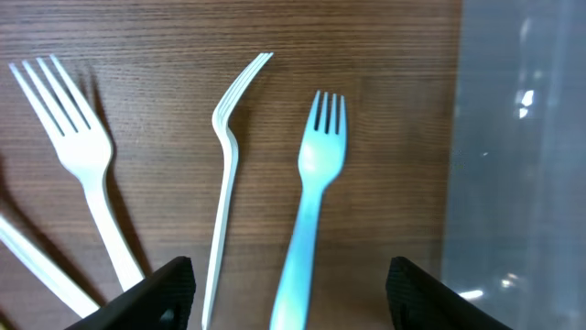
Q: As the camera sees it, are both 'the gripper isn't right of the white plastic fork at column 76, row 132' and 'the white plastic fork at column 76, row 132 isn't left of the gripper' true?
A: No
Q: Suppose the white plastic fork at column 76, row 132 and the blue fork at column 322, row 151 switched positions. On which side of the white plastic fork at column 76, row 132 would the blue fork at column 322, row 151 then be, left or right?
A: Left
